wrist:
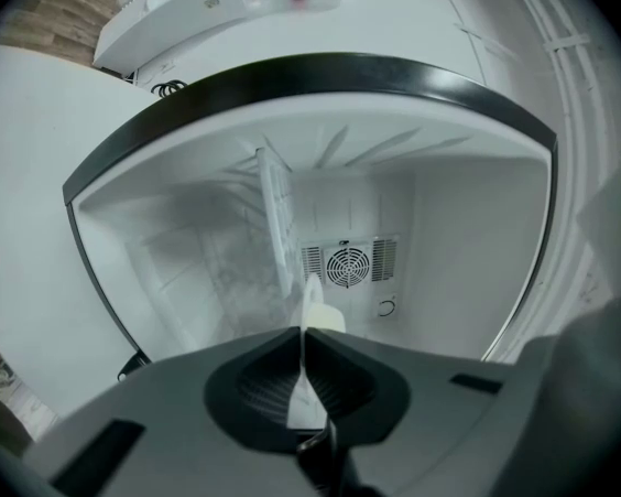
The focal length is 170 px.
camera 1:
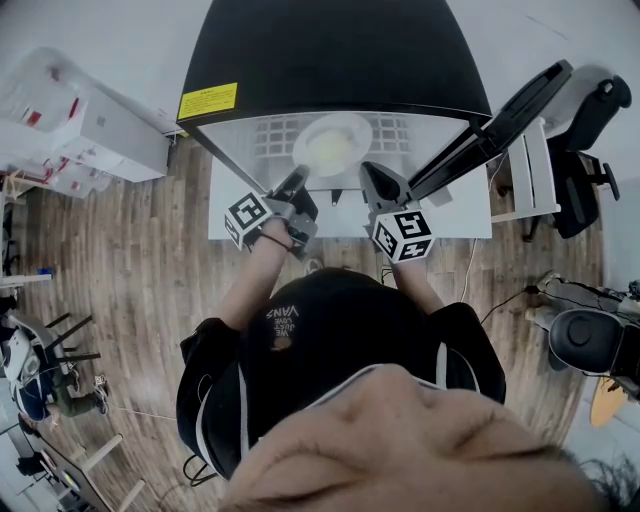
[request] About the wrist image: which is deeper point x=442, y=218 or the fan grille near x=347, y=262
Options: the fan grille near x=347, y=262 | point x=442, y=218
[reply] the fan grille near x=347, y=262
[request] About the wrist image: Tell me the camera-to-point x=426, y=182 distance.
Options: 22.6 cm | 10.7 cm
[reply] 22.6 cm
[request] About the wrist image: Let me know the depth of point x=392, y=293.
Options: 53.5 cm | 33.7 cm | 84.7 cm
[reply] 33.7 cm
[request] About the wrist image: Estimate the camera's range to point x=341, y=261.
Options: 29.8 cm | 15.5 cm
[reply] 29.8 cm
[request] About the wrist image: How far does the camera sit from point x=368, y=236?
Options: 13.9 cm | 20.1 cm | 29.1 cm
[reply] 29.1 cm
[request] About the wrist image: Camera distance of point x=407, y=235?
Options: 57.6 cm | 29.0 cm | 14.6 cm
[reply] 29.0 cm
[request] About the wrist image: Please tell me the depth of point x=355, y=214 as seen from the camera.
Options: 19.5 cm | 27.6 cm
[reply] 27.6 cm
